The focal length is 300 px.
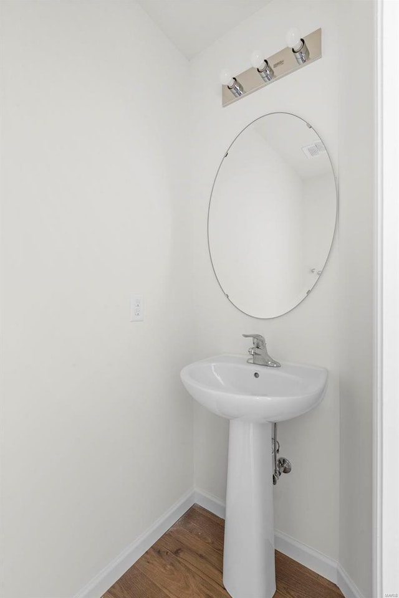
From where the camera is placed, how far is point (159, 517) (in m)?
1.48

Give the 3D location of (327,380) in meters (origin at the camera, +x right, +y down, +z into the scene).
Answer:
(0.54, 0.34, 1.24)

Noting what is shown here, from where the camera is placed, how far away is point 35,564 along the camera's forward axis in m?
0.98

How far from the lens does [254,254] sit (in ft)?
4.85

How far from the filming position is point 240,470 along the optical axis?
1.17 meters

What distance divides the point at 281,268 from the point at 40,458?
1205 mm

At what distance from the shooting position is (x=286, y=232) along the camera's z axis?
1.37m

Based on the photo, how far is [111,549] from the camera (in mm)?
1231

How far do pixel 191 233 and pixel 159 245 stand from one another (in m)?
0.29

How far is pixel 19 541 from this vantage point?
0.94m

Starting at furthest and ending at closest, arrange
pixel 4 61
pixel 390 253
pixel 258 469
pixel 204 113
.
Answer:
pixel 204 113 > pixel 258 469 > pixel 4 61 > pixel 390 253

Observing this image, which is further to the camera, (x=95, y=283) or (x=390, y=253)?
(x=95, y=283)

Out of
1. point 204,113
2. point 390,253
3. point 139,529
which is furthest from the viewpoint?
point 204,113

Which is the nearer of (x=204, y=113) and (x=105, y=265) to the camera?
(x=105, y=265)

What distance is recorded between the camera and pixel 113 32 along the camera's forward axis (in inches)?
49.6

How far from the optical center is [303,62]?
1.27 m

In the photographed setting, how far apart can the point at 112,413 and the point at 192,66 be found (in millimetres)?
1899

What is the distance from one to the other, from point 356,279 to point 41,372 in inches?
46.1

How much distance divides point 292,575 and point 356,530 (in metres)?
0.40

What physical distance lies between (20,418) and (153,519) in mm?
910

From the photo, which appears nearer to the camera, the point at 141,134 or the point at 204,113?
the point at 141,134

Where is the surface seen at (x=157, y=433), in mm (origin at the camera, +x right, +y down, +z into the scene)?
(-208, 668, 1472)

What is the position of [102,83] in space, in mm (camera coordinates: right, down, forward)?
(-395, -878, 1213)
